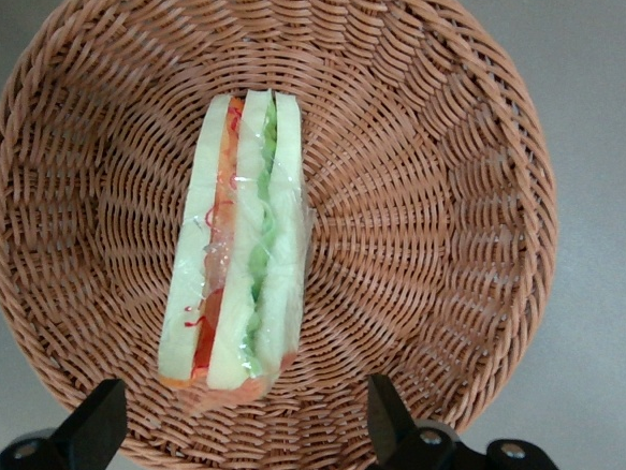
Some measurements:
The point at (200, 270) is how far from the camera? Tell me briefly.
The camera sees the point at (200, 270) at a depth of 15.6cm.
The basket at (446, 194) is how far from the camera? Tell me briefly.
The camera sees the basket at (446, 194) at a depth of 23.8cm.
The point at (165, 264) is how far from the camera? Tell me briefly.
The camera sees the point at (165, 264) at a depth of 25.6cm.
The point at (355, 325) is how far from the camera? Tell me briefly.
The camera sees the point at (355, 325) at a depth of 25.5cm.
The point at (233, 5) is how far from the camera? Tell me briefly.
The camera sees the point at (233, 5) at a depth of 21.1cm.
The point at (200, 34) is how far from the camera? Tell me briefly.
The camera sees the point at (200, 34) at a depth of 22.3cm.
How far is the point at (316, 372) from where the picture was taken? Tell me briefly.
From the viewpoint of this photo, the point at (316, 372) is 26.2cm away.
What's the distance to the point at (366, 176) from the camera position? Tell me briefly.
The point at (366, 176) is at a depth of 23.9cm.
